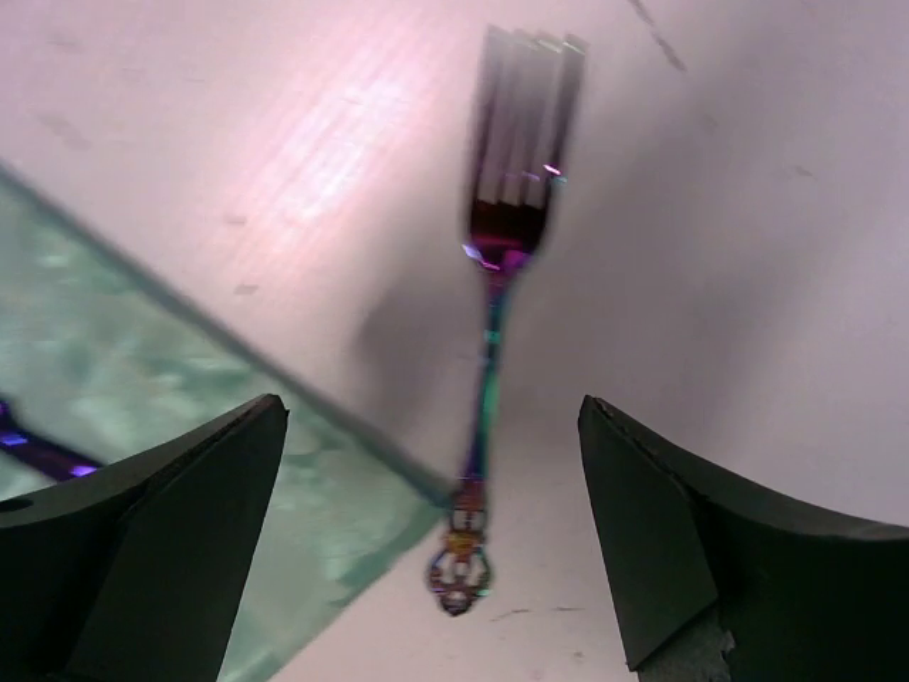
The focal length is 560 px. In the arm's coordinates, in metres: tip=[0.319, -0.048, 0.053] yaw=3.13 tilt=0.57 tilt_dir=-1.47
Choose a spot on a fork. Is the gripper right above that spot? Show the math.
Fork: pixel (529, 74)
Going straight down, the gripper lands at: (444, 361)
Error right in the picture: about 0.024 m
Error up in the picture: about 0.087 m
Picture right, in the arm's axes = (cos(yaw), sin(yaw)) = (cos(3.13), sin(3.13)) = (-1.000, 0.012)
Picture up, in the arm's axes = (-sin(yaw), cos(yaw)) = (-0.012, -1.000)
Move = error right * picture right + error up * picture up = 0.024 * (-1.000, 0.012) + 0.087 * (-0.012, -1.000) = (-0.025, -0.087) m
New position = tip + move = (0.319, -0.048) + (-0.025, -0.087) = (0.294, -0.135) m
Distance to move = sqrt((-0.025)^2 + (-0.087)^2) = 0.091 m
Lined up (within 0.02 m)? 0.091 >= 0.02, so no
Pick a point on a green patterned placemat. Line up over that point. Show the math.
Green patterned placemat: pixel (111, 368)
Going straight down, the gripper lands at: (444, 361)
Error right in the picture: about -0.117 m
Error up in the picture: about -0.006 m
Picture right, in the arm's axes = (cos(yaw), sin(yaw)) = (cos(3.13), sin(3.13)) = (-1.000, 0.012)
Picture up, in the arm's axes = (-sin(yaw), cos(yaw)) = (-0.012, -1.000)
Move = error right * picture right + error up * picture up = -0.117 * (-1.000, 0.012) + (-0.006) * (-0.012, -1.000) = (0.117, 0.005) m
New position = tip + move = (0.319, -0.048) + (0.117, 0.005) = (0.436, -0.043) m
Distance to move = sqrt(0.117^2 + 0.005^2) = 0.117 m
Lined up to begin with (within 0.02 m)? 0.117 >= 0.02, so no
